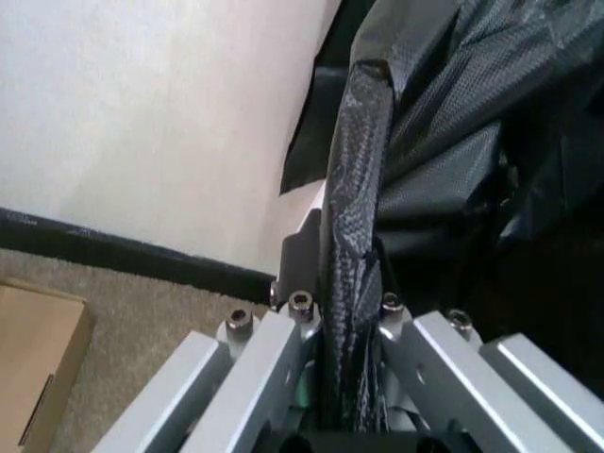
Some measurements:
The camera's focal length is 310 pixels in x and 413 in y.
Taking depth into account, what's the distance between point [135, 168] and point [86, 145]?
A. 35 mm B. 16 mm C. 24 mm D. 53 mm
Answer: D.
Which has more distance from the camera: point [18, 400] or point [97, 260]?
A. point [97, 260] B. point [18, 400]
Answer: A.
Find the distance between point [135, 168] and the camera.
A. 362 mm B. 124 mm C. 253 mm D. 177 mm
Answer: A.
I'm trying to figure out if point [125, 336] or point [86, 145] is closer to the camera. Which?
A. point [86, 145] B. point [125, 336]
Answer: A.
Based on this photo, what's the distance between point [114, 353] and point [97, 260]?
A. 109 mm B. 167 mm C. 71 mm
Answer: A.
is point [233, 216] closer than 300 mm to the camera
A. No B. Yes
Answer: A.
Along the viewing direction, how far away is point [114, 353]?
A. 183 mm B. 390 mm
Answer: B.
